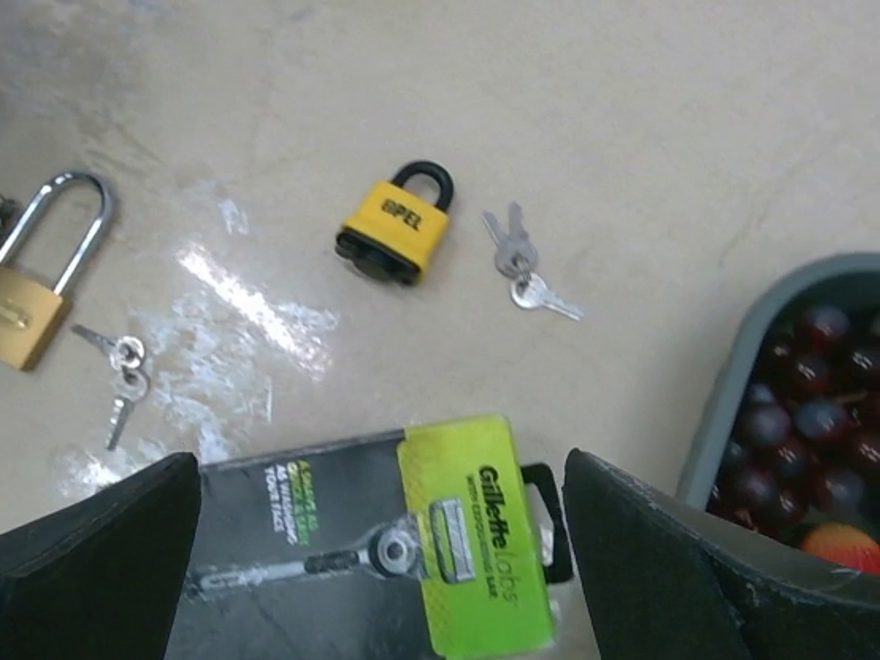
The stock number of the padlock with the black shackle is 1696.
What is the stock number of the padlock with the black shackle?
The stock number of that padlock is 1696.

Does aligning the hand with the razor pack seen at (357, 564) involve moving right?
no

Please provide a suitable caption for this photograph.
Padlocks, keys and a packaged item lie near a container of dark round fruit.

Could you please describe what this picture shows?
The picture shows two padlocks, two sets of small keys, a Gillette Labs package and a grey container of fruit on a pale surface, with dark gripper fingers at the lower edge.

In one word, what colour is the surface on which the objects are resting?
Beige

